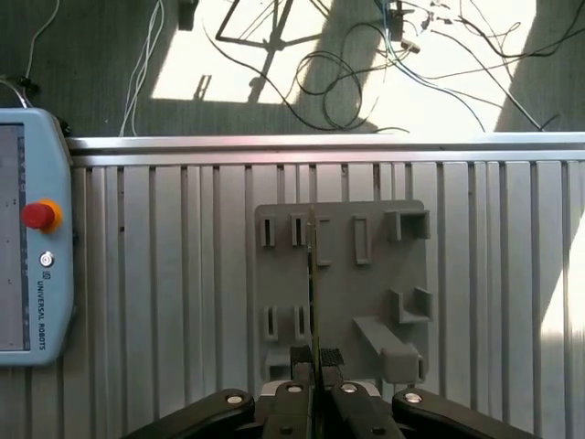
1. does point (122, 158) exceed 100 centimetres in distance from the camera
Return a boolean.
false
2. Point (379, 130) further away than point (541, 168)? Return a boolean.
true
3. Does the camera see point (53, 92) from a shorter distance than point (398, 219)? Return a boolean.
false
4. What's the z-distance of point (271, 302) from the camera?
43.7 centimetres
5. Straight-line distance, point (122, 158) to point (379, 130)?
104.2 centimetres
